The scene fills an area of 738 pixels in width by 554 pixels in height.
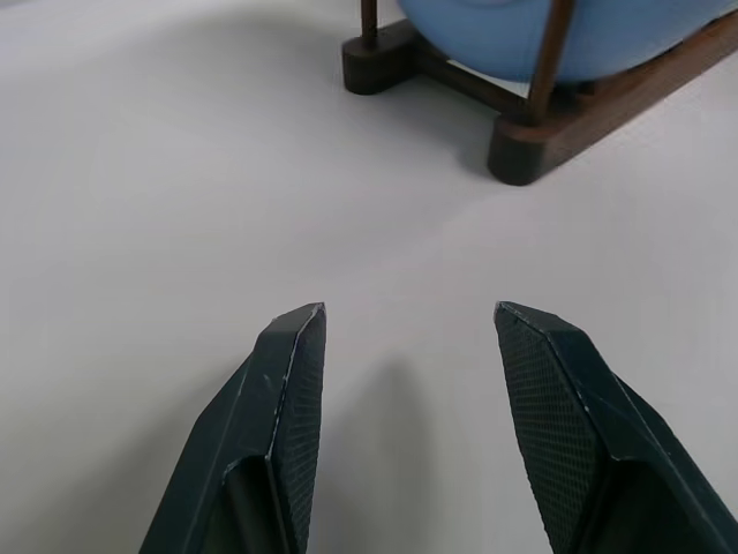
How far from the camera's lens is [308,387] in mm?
83

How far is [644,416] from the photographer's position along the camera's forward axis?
0.208 ft

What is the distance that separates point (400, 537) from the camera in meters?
0.095

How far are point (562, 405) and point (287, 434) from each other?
0.041 metres

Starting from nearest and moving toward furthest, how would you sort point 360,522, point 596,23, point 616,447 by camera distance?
point 616,447
point 360,522
point 596,23

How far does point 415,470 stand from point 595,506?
1.94 inches

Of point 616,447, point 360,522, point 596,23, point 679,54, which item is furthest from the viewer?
point 679,54

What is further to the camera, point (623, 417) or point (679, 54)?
point (679, 54)

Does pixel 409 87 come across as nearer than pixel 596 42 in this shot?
No

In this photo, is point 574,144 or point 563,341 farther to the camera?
point 574,144

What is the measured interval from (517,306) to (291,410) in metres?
0.059

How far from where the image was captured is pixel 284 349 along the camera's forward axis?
0.075 metres

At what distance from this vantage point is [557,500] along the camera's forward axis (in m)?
0.071

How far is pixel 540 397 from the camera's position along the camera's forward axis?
7.7cm

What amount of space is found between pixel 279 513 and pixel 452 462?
0.176 feet

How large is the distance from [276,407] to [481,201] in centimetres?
13.1

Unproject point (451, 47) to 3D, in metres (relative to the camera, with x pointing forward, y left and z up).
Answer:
(0.185, -0.033, 0.095)

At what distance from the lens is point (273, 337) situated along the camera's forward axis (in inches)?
3.09

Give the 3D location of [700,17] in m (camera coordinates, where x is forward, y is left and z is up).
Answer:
(0.152, -0.111, 0.088)

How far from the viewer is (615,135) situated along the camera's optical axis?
20.1 centimetres

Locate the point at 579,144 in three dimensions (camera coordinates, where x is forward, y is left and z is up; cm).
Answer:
(18.6, -8.6, 5.5)

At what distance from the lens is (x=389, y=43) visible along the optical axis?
218 mm

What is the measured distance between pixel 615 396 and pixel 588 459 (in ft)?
0.034
